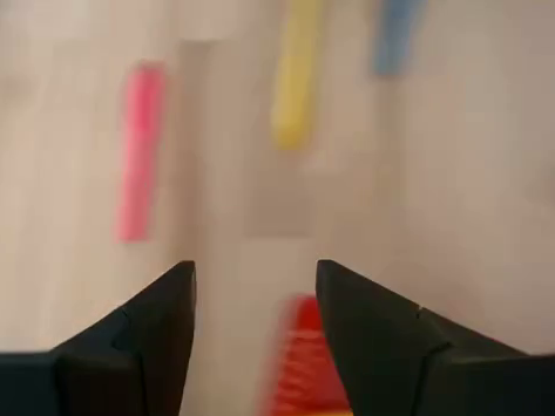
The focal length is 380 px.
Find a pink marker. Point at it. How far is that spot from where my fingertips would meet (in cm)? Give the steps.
Where the fingertips would meet: pixel (260, 280), depth ≈ 11.0 cm
Pink marker: pixel (147, 77), depth ≈ 28.6 cm
Forward = object depth - fingertip depth = 28.6 - 11.0 = 17.6 cm
Right of the fingertips ≈ -6.9 cm
Down from the fingertips ≈ -12.2 cm
Distance = √(forward² + right² + down²) = √(17.6² + (-6.9)² + (-12.2)²) = 22.5 cm
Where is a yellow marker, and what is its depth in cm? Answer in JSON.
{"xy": [290, 113], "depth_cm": 24.5}
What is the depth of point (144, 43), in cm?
29.8
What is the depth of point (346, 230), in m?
0.23
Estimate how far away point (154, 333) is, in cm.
6.5
